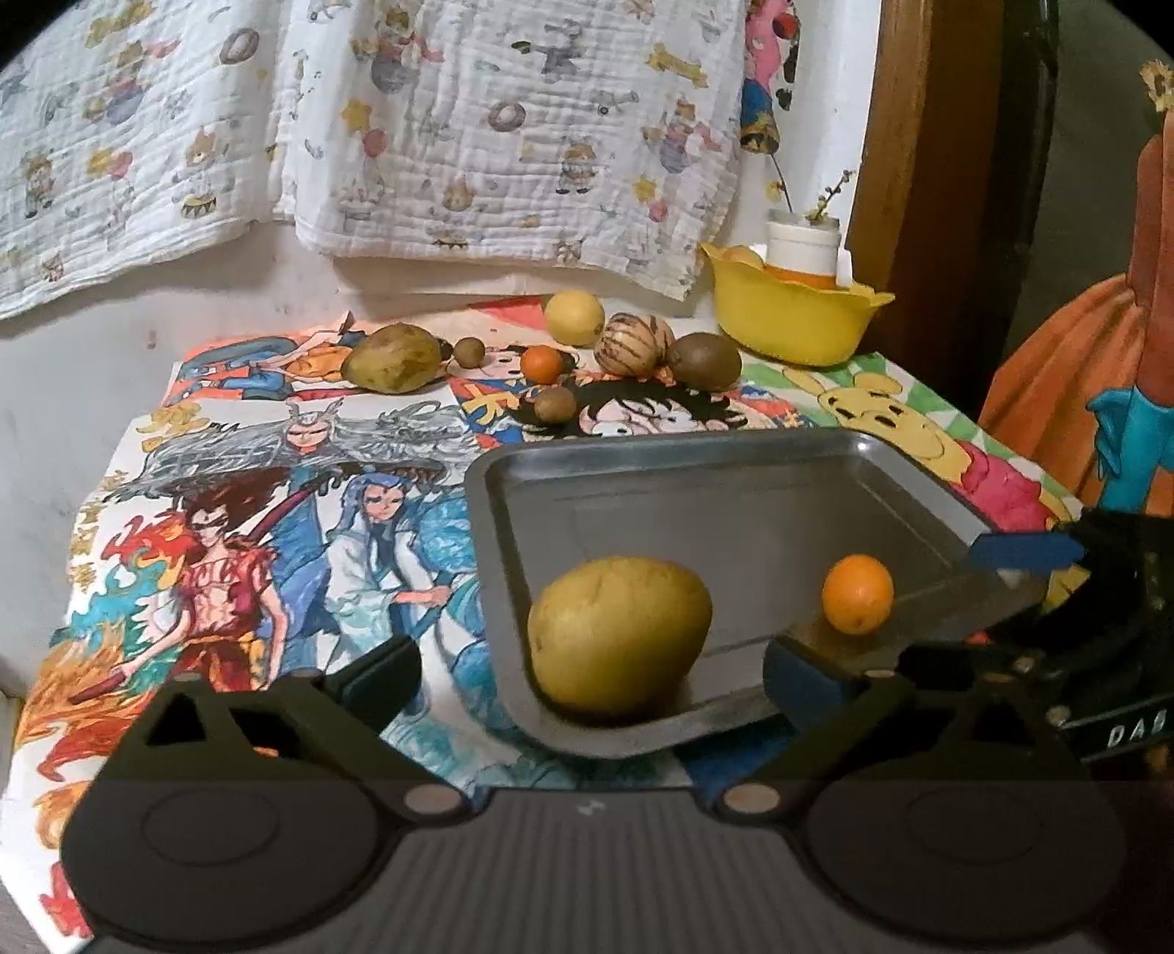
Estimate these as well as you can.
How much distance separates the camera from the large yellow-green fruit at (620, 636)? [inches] 6.3 in
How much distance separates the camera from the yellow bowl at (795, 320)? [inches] 19.4 in
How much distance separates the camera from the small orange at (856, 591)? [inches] 8.2 in
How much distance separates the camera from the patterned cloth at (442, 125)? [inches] 15.0 in
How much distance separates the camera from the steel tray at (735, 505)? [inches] 12.1 in
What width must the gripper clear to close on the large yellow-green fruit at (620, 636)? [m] 0.060 m
